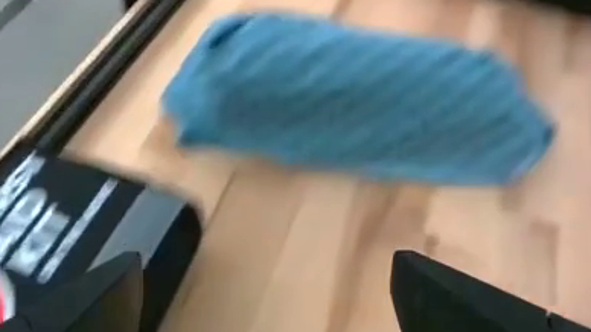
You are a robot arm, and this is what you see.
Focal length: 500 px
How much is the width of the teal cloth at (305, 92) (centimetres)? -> roughly 10.4 cm
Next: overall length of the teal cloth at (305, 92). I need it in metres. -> roughly 0.297 m
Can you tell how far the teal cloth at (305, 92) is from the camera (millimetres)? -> roughly 346 mm
